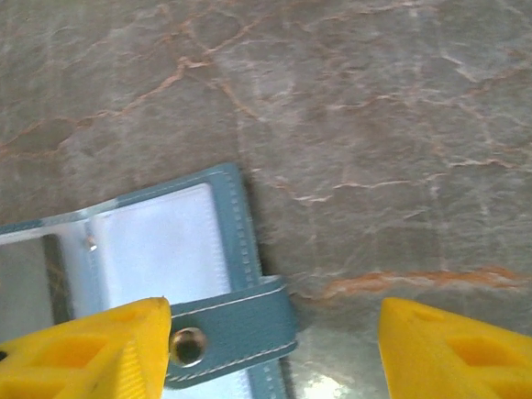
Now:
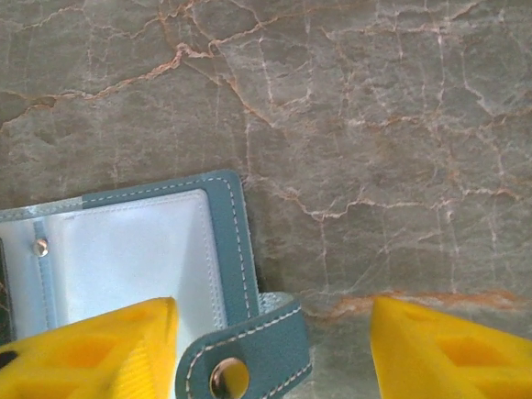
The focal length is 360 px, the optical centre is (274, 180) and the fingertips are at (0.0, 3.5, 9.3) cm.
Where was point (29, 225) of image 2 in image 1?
[81, 225]
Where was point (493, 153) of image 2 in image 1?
[478, 122]
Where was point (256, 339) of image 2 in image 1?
[218, 314]
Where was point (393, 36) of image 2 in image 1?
[366, 17]
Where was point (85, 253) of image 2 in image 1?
[120, 245]
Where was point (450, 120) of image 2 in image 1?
[430, 93]
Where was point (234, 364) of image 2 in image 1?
[191, 333]
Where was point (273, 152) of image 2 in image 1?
[263, 145]
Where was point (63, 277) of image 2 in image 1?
[105, 267]
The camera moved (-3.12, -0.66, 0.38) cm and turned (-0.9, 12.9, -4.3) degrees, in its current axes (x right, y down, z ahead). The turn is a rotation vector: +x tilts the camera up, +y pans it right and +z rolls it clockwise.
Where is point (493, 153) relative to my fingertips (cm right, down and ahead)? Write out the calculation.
Same point in image 1: (478, 122)
Lens distortion: small
Without the rotation = (478, 122) rotated by (0.9, -12.9, 4.3) degrees = (385, 133)
Shift in x = 385 - 493 = -108 px
Pixels from centre = 385 - 274 = 111 px
Depth = (focal length × move right - pixels from centre × move ahead) / shift = (360 × (-3.12) - 111 × 0.38) / (-108) = (-1123.2 - 42.18) / (-108) = -1165.38 / (-108) = 10.8 cm
Right of the camera = (x - centre x) × depth / focal length = (493 - 274) × 10.8 / 360 = 6.6 cm
Down from the camera = (y - centre y) × depth / focal length = (153 - 180) × 10.8 / 360 = -0.8 cm
Offset = (right, down, depth) - fingertips = (6.6, -0.8, 10.8) - (0.0, 3.5, 9.3) = (6.6, -4.3, 1.5) cm
Between the fingers? no
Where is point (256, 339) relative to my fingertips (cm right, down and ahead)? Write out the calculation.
Same point in image 1: (218, 314)
Lens distortion: small
Without the rotation = (218, 314) rotated by (0.9, -12.9, 4.3) degrees = (120, 308)
Shift in x = 120 - 256 = -136 px
Pixels from centre = 120 - 274 = -154 px
Depth = (focal length × move right - pixels from centre × move ahead) / shift = (360 × (-3.12) - (-154) × 0.38) / (-136) = (-1123.2 - (-58.52)) / (-136) = -1064.68 / (-136) = 7.8 cm
Right of the camera = (x - centre x) × depth / focal length = (256 - 274) × 7.8 / 360 = -0.4 cm
Down from the camera = (y - centre y) × depth / focal length = (339 - 180) × 7.8 / 360 = 3.4 cm
Offset = (right, down, depth) - fingertips = (-0.4, 3.4, 7.8) - (0.0, 3.5, 9.3) = (-0.4, -0.1, -1.5) cm
Between the fingers? yes
